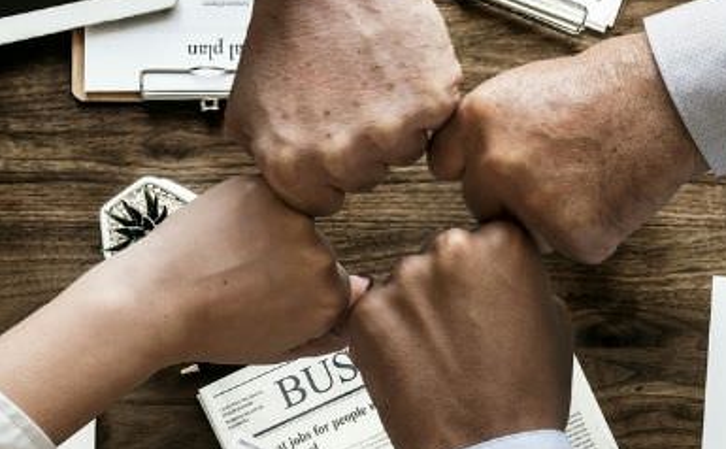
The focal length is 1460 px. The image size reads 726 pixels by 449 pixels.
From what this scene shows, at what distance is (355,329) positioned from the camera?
1.12 m

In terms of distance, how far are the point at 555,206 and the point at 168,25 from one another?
1.32ft

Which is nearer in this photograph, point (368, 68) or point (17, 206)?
point (368, 68)

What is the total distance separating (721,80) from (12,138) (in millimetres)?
623

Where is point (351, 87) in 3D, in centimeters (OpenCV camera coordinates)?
(-1, -10, 110)

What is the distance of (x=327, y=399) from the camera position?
1266 millimetres

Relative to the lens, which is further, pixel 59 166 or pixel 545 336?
pixel 59 166

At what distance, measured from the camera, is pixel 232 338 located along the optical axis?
1.14m

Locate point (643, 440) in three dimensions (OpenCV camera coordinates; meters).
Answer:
(0.24, 0.18, 1.24)

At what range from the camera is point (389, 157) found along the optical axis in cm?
112

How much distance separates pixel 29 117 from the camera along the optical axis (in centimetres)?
129

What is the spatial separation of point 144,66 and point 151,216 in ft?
0.43

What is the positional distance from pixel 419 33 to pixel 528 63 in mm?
163

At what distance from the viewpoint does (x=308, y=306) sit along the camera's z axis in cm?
112

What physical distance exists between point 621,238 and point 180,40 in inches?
16.7

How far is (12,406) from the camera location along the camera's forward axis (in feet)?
3.48

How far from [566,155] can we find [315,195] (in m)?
0.20

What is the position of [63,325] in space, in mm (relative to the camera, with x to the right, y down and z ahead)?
(-224, 75, 1103)

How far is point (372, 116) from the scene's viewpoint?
1.10 m

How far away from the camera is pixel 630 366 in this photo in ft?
4.09

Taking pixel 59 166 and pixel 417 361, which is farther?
pixel 59 166
